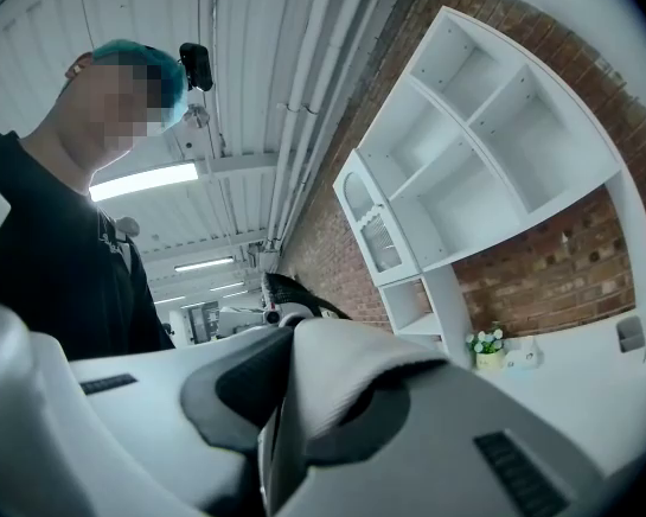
Give the depth of the spot at (255, 94) relative to the camera.
[A] 106 centimeters
[B] 213 centimeters
[A] 106 centimeters
Who's farther from the camera here, the spot at (179, 243) or the spot at (326, 218)?
[A] the spot at (326, 218)
[B] the spot at (179, 243)
[B] the spot at (179, 243)
Is the spot at (231, 281) at less than 600 centimeters from the camera?
[A] Yes
[B] No
[A] Yes
Estimate how far from the lens the spot at (250, 190) is.
[A] 222 centimeters
[B] 103 centimeters
[A] 222 centimeters
distance from camera to the spot at (255, 212)?
[A] 277 centimeters
[B] 160 centimeters
[A] 277 centimeters
